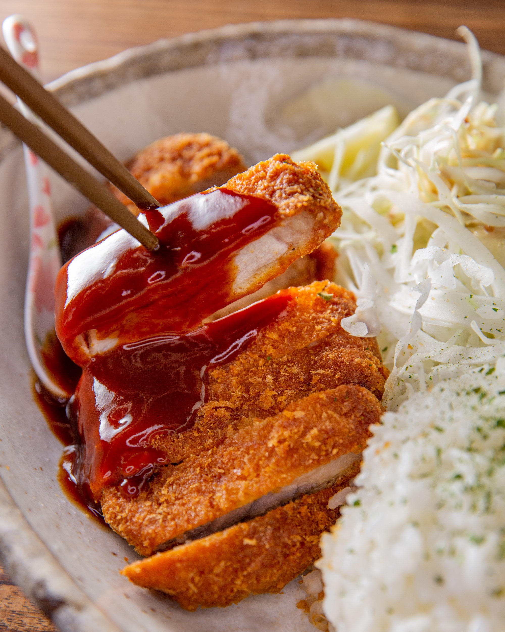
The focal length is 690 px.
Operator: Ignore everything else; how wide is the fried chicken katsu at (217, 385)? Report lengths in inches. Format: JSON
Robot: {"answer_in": 3.5}
